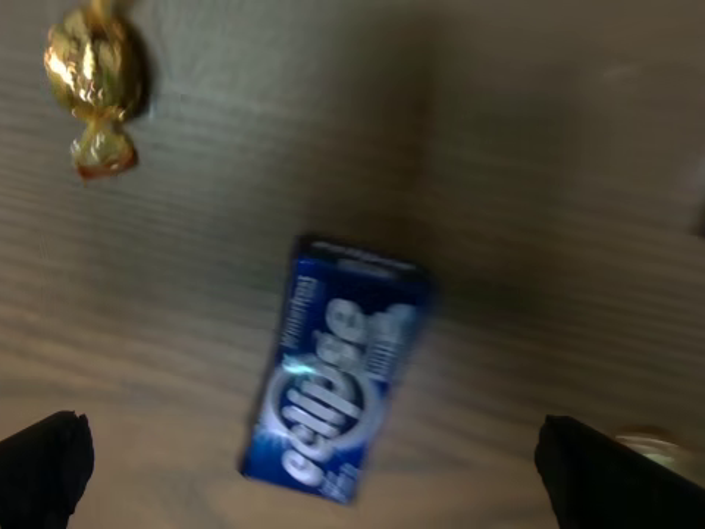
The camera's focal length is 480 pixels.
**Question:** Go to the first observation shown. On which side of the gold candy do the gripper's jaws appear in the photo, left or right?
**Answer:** right

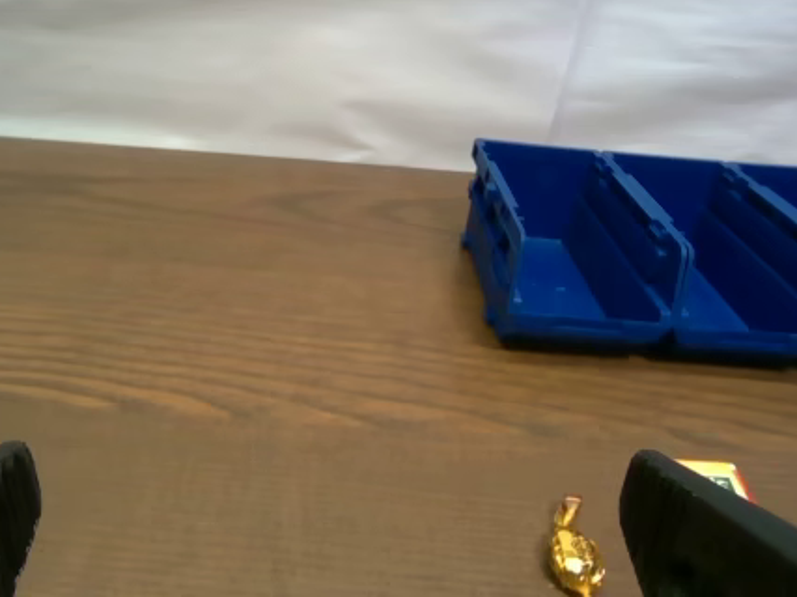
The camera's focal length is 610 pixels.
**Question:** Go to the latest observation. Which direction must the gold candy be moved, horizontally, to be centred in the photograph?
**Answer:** left

